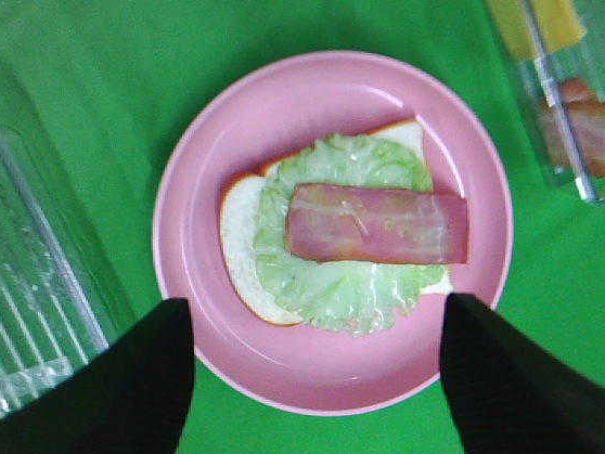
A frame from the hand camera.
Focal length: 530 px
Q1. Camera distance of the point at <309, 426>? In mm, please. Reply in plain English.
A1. Depth: 362 mm.

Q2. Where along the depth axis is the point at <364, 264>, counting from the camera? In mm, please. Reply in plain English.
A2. Somewhere near 320 mm.

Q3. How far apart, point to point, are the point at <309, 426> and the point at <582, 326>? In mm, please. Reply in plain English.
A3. It comes to 202 mm.

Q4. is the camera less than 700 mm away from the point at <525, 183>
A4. yes

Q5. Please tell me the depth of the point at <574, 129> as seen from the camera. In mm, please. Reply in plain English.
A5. I'd say 298 mm.

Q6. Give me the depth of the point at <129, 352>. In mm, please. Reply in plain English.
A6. The depth is 94 mm.

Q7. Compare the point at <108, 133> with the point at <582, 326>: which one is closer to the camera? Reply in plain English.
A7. The point at <108, 133> is closer to the camera.

